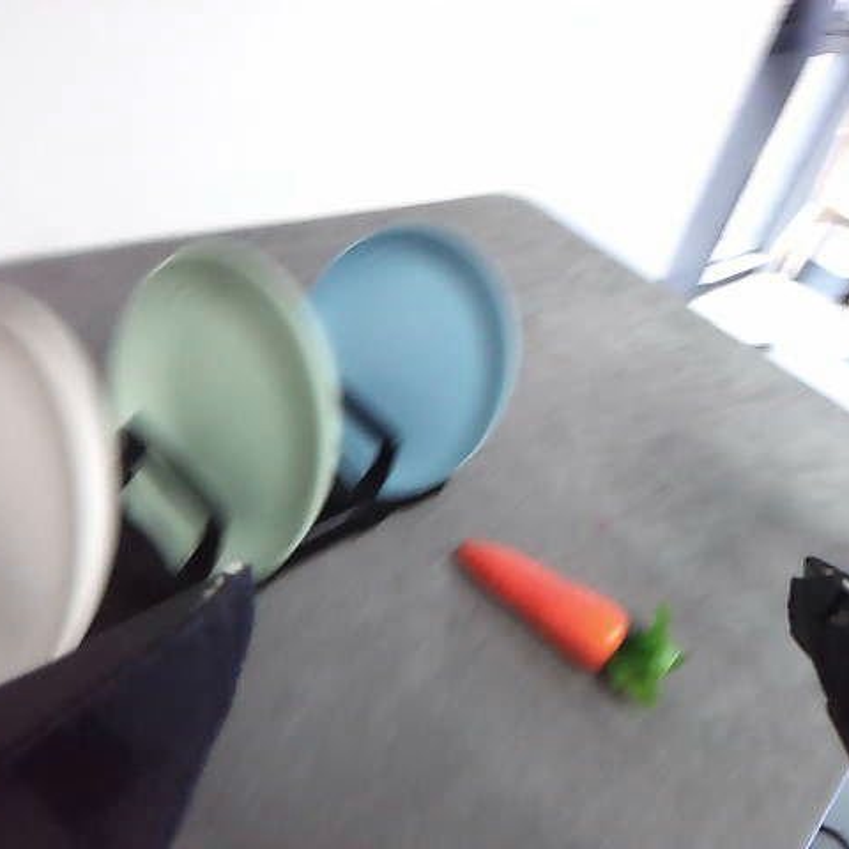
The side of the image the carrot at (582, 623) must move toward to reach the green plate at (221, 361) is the left.
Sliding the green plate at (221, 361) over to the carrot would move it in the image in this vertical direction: down.
